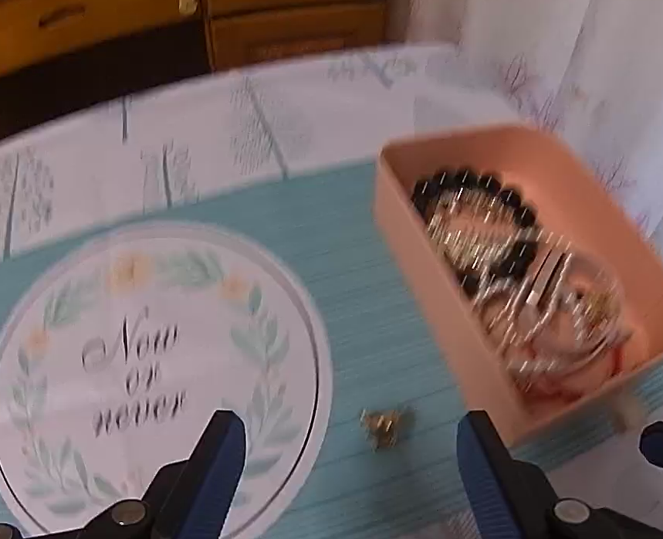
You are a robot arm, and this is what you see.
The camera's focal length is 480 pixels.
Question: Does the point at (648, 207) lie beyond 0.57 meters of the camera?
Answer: no

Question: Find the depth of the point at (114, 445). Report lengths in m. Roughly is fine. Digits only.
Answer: 0.21

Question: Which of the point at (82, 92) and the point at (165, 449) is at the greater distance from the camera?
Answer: point at (82, 92)

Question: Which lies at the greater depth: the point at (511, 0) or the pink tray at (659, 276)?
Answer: point at (511, 0)

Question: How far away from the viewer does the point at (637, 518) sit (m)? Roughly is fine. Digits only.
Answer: 0.18

